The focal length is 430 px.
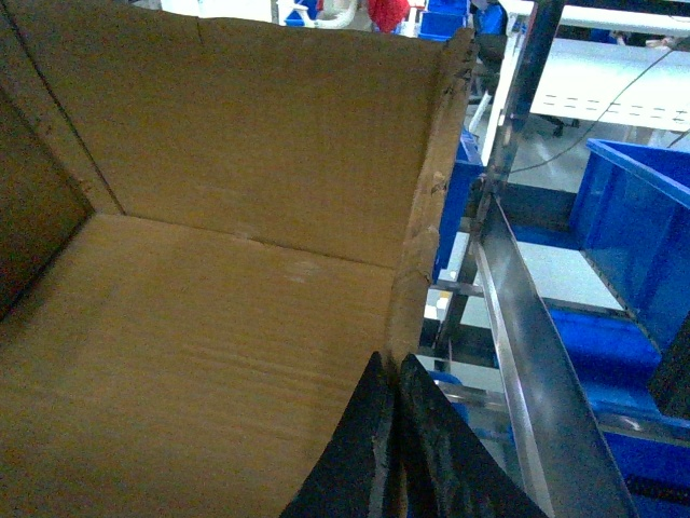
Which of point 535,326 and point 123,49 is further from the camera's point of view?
point 535,326

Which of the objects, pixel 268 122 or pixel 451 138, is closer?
pixel 451 138

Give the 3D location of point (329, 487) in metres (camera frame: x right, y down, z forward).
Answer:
(-0.003, 0.032, 0.063)

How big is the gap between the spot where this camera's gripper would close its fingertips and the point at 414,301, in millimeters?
17

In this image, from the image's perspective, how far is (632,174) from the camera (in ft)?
1.997

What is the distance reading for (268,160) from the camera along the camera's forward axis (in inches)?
11.22

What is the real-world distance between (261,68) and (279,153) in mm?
56

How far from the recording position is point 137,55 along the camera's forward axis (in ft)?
0.808

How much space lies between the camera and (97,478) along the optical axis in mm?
248

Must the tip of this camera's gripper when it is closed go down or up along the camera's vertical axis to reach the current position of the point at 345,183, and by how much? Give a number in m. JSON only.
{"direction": "up", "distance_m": 0.077}

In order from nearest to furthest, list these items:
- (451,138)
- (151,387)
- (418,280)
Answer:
(418,280)
(451,138)
(151,387)

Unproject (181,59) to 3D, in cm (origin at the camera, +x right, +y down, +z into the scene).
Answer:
(-9.5, -11.6, 24.2)

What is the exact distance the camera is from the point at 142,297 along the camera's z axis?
32.4cm

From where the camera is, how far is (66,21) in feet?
0.791

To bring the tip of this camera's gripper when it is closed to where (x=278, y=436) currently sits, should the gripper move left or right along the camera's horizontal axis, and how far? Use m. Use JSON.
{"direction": "left", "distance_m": 0.054}

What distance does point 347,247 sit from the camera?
0.336m

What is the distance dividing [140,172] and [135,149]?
0.86 inches

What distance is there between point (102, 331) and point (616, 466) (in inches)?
14.16

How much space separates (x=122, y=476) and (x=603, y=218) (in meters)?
0.744

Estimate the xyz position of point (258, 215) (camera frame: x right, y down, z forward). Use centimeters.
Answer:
(-7.1, -3.9, 33.1)

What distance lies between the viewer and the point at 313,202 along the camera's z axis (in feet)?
1.004

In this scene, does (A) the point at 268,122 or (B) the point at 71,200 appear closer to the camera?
(A) the point at 268,122

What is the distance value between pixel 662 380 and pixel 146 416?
45.7cm

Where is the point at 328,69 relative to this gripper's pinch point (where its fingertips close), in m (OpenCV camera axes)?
(-0.021, -0.126, 0.126)

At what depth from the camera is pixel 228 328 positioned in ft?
1.021

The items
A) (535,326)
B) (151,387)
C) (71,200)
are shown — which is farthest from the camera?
(535,326)

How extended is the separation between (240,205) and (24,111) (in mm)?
155
